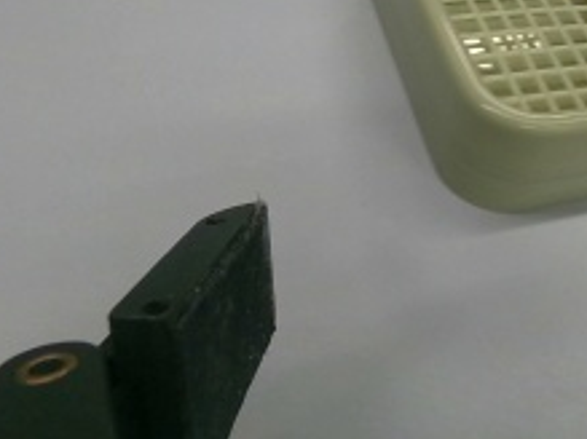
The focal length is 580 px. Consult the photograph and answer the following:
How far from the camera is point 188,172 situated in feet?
0.56

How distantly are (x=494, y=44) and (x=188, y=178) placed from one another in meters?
0.10

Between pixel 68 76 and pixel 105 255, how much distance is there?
6.9cm

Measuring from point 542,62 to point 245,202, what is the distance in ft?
0.33

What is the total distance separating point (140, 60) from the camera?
0.20 meters

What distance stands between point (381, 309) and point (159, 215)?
65mm

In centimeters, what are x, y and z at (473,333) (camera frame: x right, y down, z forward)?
(4.5, 2.8, 14.0)

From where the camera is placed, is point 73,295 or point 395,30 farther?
point 395,30

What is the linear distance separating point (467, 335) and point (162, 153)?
10.0 centimetres

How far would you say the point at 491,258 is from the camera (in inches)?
5.96

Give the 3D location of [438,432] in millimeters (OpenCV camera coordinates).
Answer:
(33, 48, 128)

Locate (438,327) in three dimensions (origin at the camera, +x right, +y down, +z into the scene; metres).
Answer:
(0.036, 0.027, 0.142)

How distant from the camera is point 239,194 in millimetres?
168

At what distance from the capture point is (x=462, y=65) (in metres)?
0.15

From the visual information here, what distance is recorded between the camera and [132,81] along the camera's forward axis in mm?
193

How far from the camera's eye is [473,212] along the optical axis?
0.525 feet

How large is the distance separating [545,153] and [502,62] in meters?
0.04

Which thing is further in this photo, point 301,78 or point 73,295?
point 301,78

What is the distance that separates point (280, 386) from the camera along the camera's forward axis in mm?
137

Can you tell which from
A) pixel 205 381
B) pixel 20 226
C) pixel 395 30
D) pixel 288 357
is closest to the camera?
pixel 205 381

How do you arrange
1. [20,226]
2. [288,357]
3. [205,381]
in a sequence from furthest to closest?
[20,226] > [288,357] > [205,381]

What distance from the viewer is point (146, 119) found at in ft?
0.60

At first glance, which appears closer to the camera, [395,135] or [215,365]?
[215,365]
